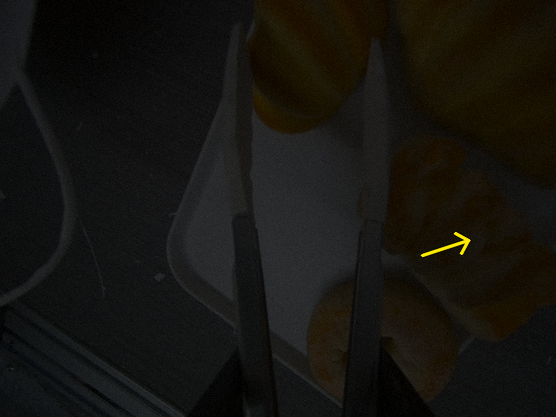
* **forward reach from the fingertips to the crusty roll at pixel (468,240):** 36 mm
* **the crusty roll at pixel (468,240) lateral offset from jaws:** right 76 mm
